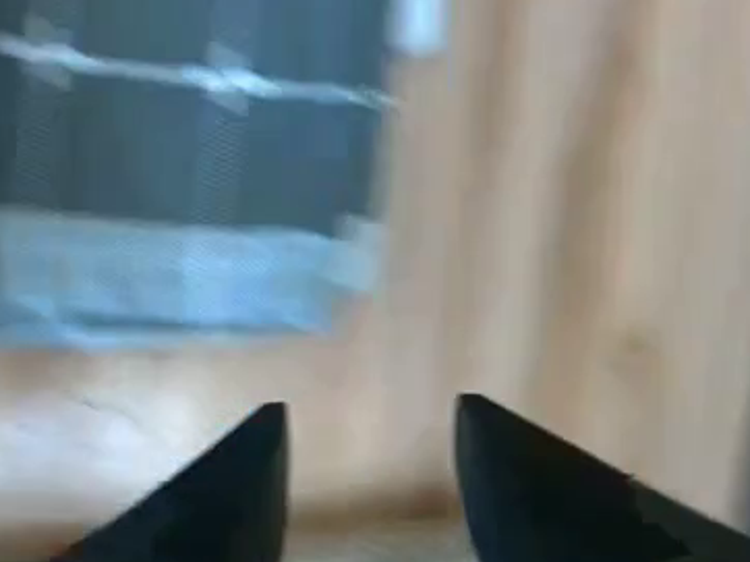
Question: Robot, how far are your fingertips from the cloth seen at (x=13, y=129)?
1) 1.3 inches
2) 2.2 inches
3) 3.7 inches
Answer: 3

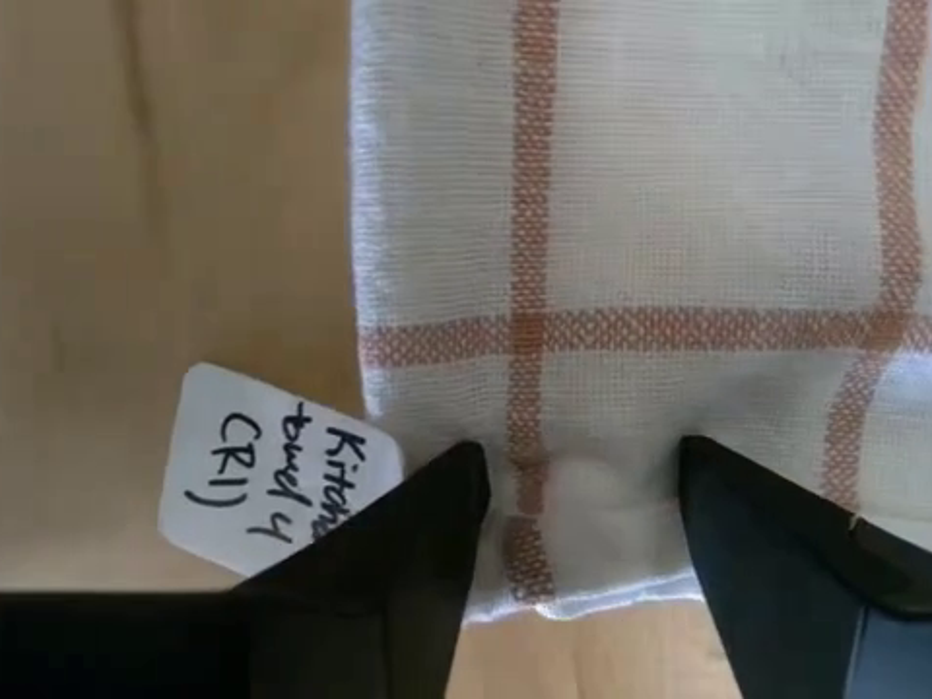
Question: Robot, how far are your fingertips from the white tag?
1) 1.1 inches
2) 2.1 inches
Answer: 2

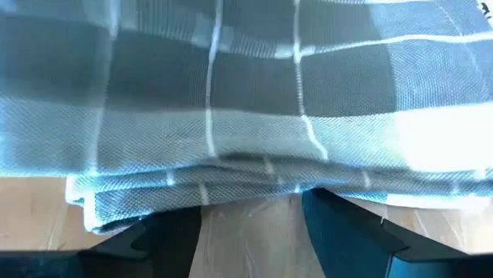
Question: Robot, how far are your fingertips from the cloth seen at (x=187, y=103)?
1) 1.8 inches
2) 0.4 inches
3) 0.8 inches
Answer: 1

